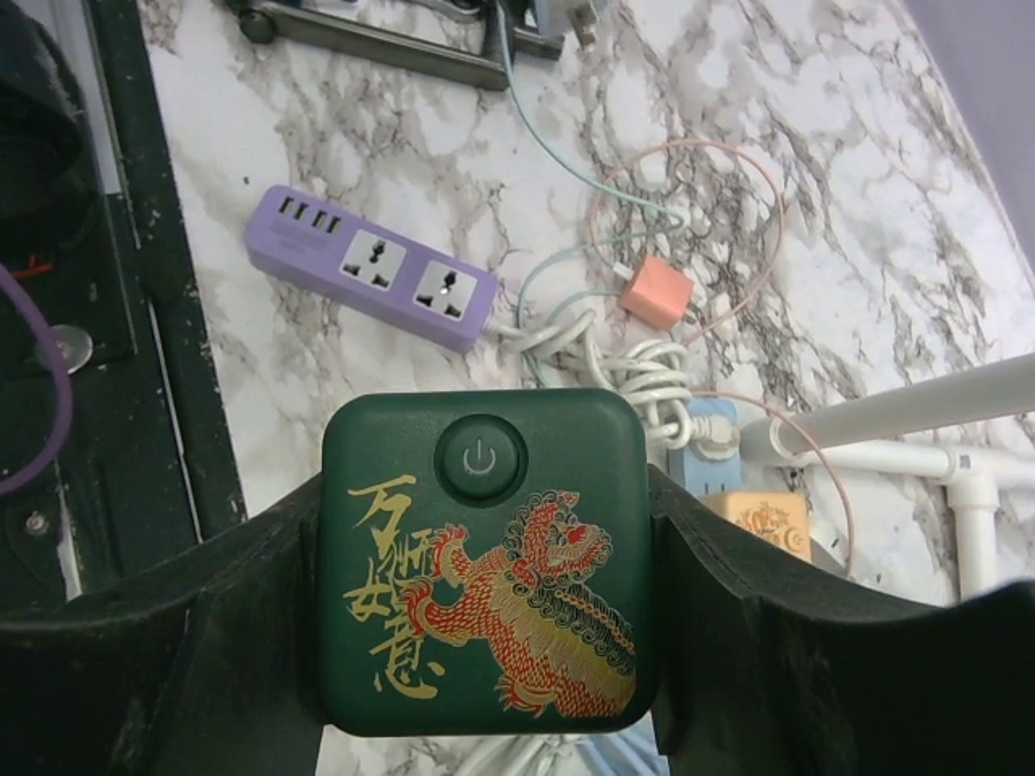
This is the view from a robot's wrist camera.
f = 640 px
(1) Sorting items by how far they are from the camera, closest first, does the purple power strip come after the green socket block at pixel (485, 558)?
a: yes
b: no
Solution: a: yes
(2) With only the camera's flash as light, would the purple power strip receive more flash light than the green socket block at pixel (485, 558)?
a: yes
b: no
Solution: b: no
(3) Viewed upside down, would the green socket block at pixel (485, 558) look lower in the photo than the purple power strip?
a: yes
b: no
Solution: b: no
